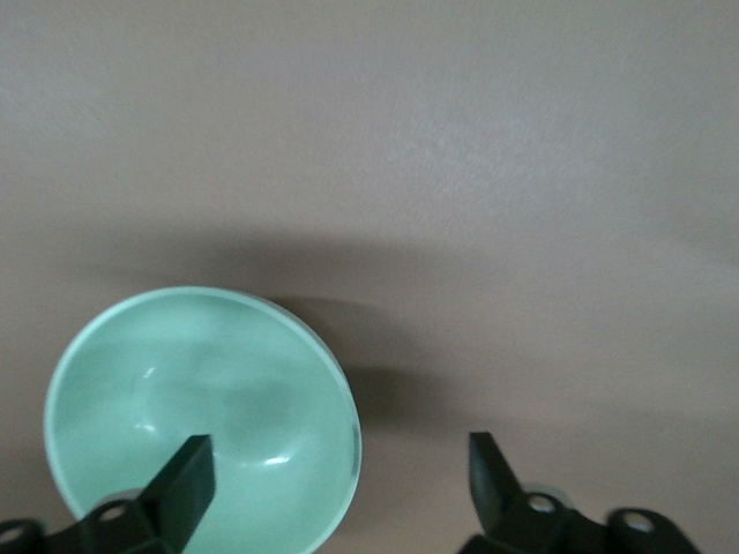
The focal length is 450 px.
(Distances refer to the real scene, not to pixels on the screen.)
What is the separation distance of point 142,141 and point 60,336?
0.115 m

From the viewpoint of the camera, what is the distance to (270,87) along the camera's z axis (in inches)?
8.35

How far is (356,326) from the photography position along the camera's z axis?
0.229 meters

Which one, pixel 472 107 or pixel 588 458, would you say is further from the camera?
pixel 588 458

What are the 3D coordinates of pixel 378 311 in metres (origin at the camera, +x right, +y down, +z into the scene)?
(0.003, 0.016, 0.227)

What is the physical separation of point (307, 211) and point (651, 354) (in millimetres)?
187

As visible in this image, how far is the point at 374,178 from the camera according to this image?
0.217 m

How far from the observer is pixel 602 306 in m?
0.221

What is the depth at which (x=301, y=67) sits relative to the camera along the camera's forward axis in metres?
0.210

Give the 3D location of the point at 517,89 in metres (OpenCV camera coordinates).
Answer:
(0.068, -0.088, 0.207)

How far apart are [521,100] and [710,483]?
8.72 inches

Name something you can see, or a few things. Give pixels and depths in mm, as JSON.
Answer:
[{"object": "green bowl", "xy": [198, 404], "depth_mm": 230}]

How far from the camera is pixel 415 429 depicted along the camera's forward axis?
0.237m

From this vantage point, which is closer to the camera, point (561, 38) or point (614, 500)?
point (561, 38)

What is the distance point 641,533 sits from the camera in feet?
0.302

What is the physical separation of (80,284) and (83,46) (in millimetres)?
118

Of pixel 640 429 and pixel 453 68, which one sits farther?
pixel 640 429

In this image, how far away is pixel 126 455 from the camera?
22.0cm
